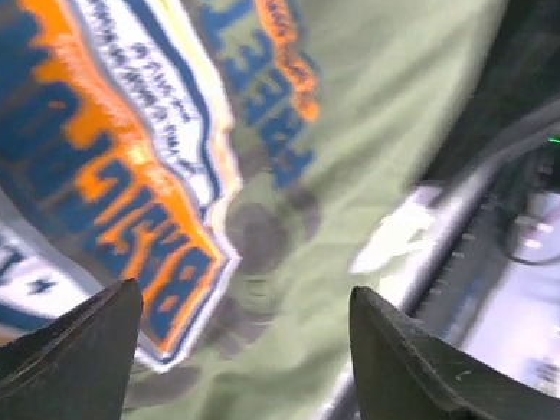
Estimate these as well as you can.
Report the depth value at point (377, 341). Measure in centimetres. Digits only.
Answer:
11.2
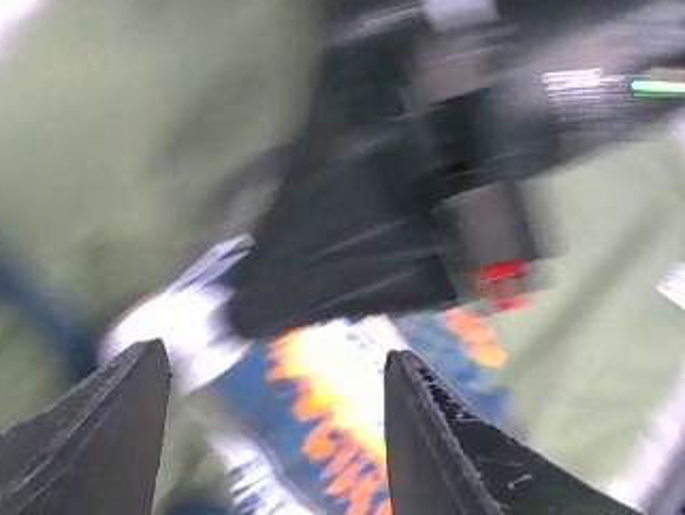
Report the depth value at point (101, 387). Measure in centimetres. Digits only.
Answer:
11.7
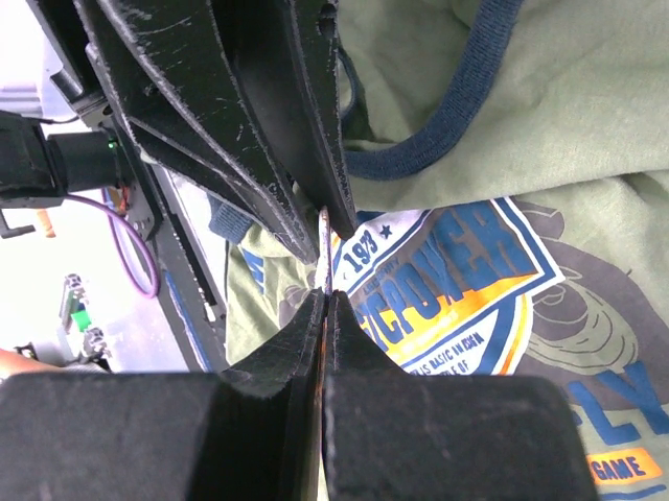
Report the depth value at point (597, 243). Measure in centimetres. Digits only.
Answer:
15.1
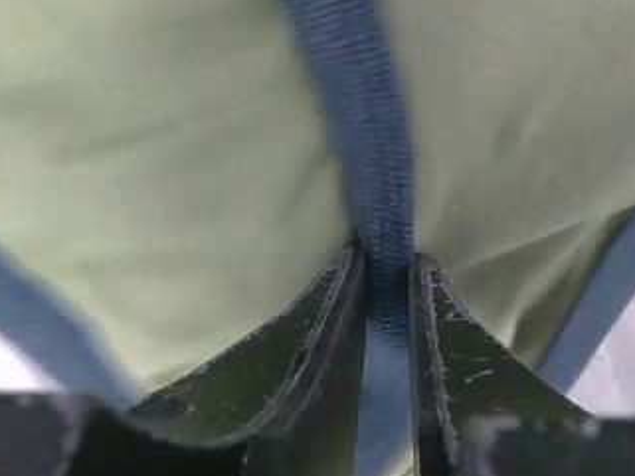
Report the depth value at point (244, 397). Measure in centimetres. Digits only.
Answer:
8.3
